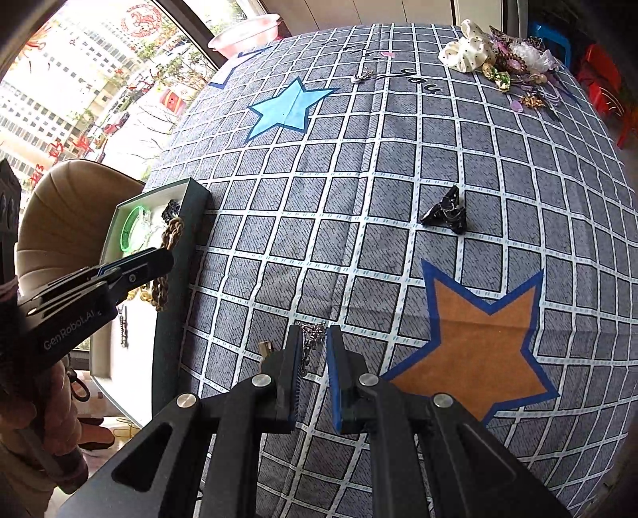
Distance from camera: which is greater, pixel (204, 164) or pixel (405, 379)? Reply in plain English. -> Pixel (204, 164) is deeper.
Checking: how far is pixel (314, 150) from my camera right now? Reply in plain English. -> Maybe 22.8 cm.
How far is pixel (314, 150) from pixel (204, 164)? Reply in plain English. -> Approximately 16.3 cm.
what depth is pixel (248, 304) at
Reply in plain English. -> Its depth is about 20.8 cm.
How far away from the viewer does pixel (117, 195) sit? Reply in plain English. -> It's roughly 56.4 cm from the lens.
